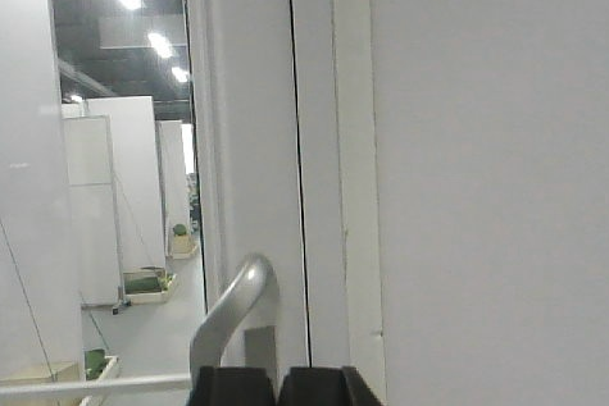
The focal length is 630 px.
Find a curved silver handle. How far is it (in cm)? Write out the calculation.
Position in the image: (237, 304)
Endpoints: (191, 372), (264, 258)
Size in pixels = sqrt((264 - 191)^2 + (372 - 258)^2) = 135 px
Physical size ≈ 10.4 cm
Depth = focal length * physical size / size in pixels = 630 * 10.4 / 135 = 48.5 cm
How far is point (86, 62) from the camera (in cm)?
53.0
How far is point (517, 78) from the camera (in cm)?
51.1
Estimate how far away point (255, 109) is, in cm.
49.4
